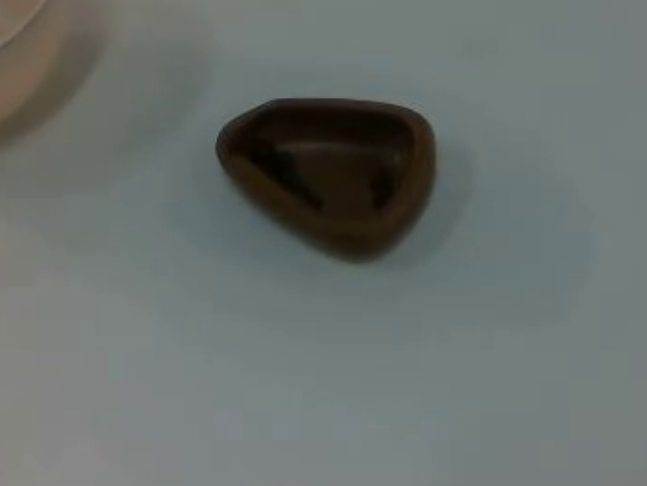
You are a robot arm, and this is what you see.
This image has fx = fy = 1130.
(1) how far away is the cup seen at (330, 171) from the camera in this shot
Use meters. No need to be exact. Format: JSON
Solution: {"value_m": 0.49}
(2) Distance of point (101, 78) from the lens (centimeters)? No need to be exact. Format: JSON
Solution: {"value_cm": 54}
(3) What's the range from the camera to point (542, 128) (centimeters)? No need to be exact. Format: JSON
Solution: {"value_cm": 50}
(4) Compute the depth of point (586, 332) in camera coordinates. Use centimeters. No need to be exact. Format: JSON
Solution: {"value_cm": 44}
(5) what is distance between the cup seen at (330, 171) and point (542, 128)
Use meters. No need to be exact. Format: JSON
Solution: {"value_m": 0.10}
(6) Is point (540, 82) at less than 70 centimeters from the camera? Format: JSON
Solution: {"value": true}
